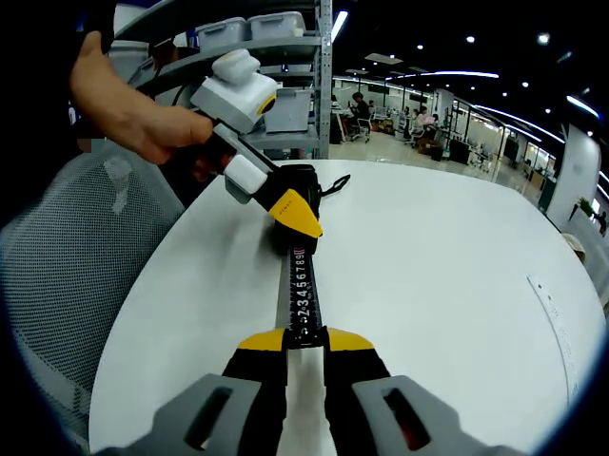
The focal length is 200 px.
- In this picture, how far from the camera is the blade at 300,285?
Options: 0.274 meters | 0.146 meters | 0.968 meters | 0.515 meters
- 0.146 meters
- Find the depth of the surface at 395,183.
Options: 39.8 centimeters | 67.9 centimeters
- 39.8 centimeters
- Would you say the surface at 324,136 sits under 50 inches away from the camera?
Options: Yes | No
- Yes
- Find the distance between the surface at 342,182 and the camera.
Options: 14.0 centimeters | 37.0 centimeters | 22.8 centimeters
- 37.0 centimeters
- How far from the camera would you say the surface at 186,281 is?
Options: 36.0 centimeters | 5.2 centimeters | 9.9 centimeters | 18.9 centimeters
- 18.9 centimeters
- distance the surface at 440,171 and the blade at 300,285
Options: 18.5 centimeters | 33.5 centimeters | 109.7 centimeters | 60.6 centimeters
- 60.6 centimeters
